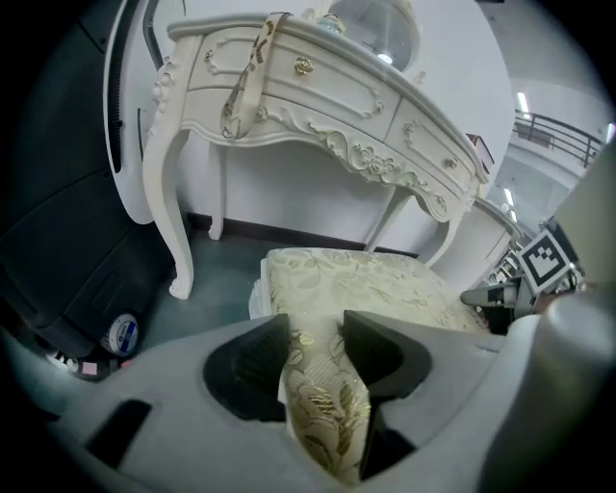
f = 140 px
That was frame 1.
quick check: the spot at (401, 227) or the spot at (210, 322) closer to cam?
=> The spot at (210, 322).
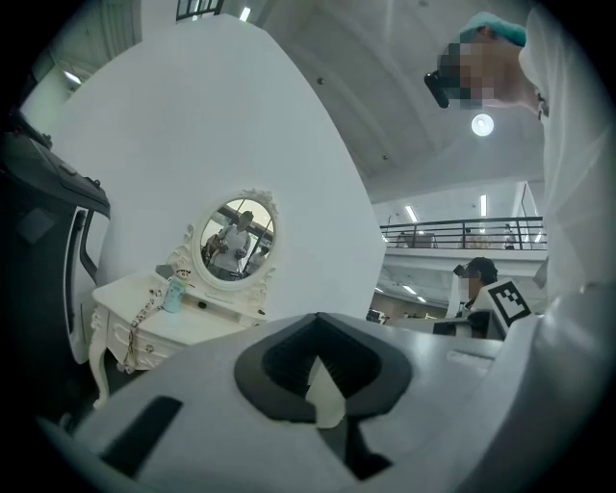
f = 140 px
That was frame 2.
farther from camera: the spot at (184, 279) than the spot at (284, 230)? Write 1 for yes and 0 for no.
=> 0
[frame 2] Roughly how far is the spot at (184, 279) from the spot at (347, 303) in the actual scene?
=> About 147 centimeters.
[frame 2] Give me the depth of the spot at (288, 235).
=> About 108 centimeters.
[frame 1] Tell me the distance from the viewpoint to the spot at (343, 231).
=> About 90 centimeters.
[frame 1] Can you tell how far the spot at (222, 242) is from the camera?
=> About 71 centimeters.
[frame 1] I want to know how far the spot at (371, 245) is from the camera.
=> About 89 centimeters.
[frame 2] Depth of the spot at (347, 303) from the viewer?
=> About 151 centimeters.
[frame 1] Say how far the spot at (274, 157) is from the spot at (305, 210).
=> About 31 centimeters.
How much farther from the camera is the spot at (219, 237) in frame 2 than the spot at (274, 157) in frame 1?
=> 26 centimeters.
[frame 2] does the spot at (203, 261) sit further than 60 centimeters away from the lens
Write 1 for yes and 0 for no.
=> 1
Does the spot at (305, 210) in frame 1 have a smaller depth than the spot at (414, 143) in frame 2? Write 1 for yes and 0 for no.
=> 1
